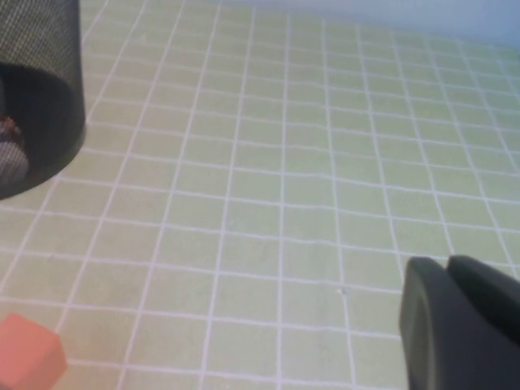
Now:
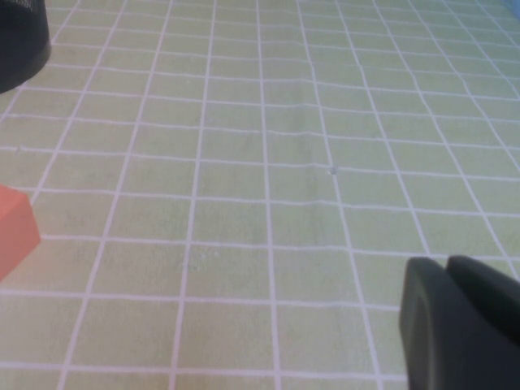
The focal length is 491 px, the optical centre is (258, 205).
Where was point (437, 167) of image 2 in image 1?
hidden
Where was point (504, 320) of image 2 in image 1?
on the gripper
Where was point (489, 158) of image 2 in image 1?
hidden
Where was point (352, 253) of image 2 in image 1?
out of view
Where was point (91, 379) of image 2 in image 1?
out of view
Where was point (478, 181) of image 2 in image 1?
hidden
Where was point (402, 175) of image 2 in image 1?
hidden
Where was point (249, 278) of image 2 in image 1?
out of view
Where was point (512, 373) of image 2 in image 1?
on the gripper
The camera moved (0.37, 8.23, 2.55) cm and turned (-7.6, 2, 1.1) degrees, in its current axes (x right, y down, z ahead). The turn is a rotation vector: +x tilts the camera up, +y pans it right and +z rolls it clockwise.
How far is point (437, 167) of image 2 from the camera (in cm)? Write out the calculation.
Same point in image 1: hidden, so can't triangulate
Estimated depth ~ 36.0 cm
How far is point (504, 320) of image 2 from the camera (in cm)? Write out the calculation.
Same point in image 1: it moves with the camera, so can't triangulate
Estimated depth ~ 9.0 cm
